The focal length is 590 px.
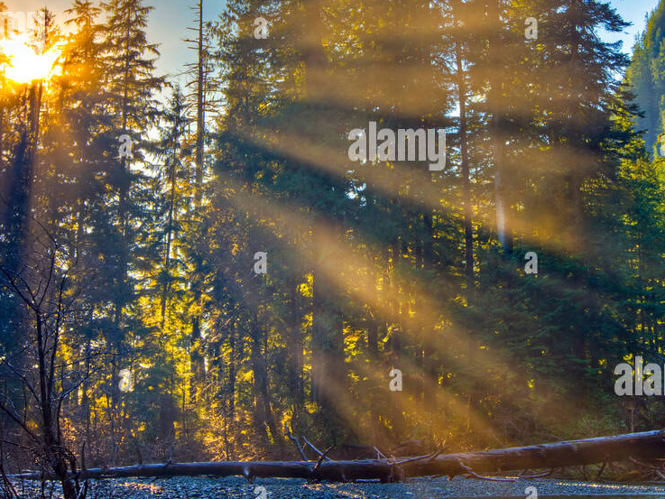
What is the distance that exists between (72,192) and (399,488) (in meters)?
21.3

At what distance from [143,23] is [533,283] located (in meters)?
25.0

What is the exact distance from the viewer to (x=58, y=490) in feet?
43.5

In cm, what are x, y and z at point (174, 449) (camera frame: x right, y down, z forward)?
(-537, 686, 2207)

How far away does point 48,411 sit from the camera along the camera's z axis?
933 cm

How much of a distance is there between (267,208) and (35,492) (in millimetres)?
11663

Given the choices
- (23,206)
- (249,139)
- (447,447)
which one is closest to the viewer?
(447,447)

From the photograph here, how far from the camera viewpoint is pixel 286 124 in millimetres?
21594

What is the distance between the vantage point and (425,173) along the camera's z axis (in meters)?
22.1

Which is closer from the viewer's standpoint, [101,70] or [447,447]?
[447,447]

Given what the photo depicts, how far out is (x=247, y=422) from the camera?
2371 centimetres

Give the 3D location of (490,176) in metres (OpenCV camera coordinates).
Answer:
(6.53, -3.02, 23.56)

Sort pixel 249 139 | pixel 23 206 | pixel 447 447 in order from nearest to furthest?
pixel 447 447, pixel 249 139, pixel 23 206

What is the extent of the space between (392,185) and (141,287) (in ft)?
46.5

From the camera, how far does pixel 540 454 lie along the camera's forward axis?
52.1 ft

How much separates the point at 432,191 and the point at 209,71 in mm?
12971

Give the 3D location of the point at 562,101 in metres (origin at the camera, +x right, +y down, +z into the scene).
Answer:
(9.36, -6.01, 22.63)

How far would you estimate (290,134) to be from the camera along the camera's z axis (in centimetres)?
2157

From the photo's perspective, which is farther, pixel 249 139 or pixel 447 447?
pixel 249 139

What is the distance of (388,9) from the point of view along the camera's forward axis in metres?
22.6

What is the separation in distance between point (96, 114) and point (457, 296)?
20291 millimetres

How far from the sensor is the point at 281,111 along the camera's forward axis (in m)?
22.0

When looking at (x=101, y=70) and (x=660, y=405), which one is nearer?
(x=660, y=405)
